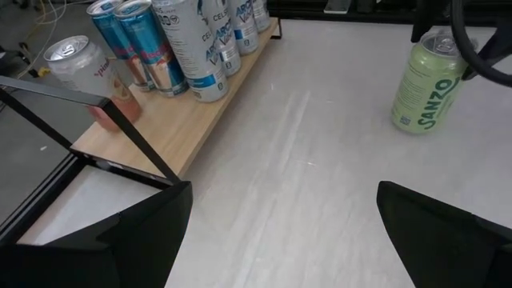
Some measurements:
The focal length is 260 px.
A mislabeled point sits on the green can at (430, 83) although it was supposed to mark the white can at (225, 39). Is the mistake an offset to the left or right?
a: right b: left

a

With pixel rows counted downward from the top edge, which has the smaller row number, the white can at (225, 39) or the green can at (430, 83)?
a: the green can b: the white can

b

Compared with the white can at (225, 39), which side edge of the frame is the green can at (430, 83) closer to, left or right?
a: right b: left

a

